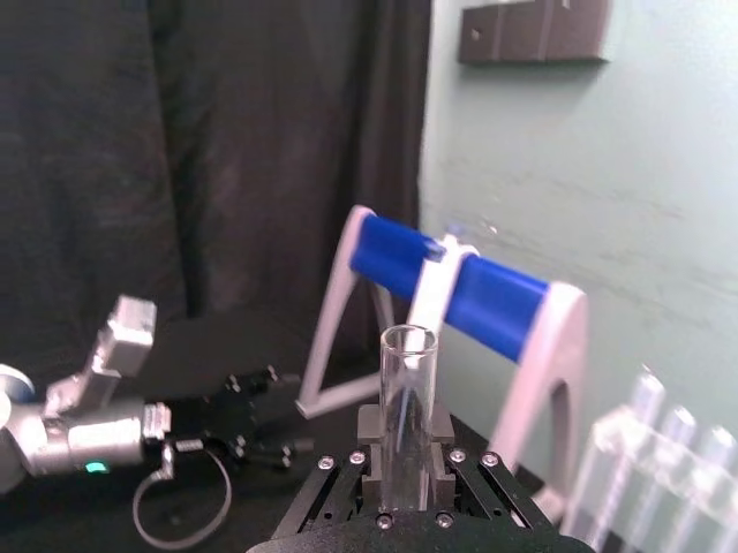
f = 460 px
Q1. what's the real distance the spot at <593, 409> to the spot at <303, 318>
A1. Approximately 0.534 m.

Q2. Checking: how far is the spot at <593, 409> from my camera right now?
A2. 0.775 m or so.

Q3. What's the distance from my viewpoint to the spot at <32, 497>?
A3. About 0.459 m.

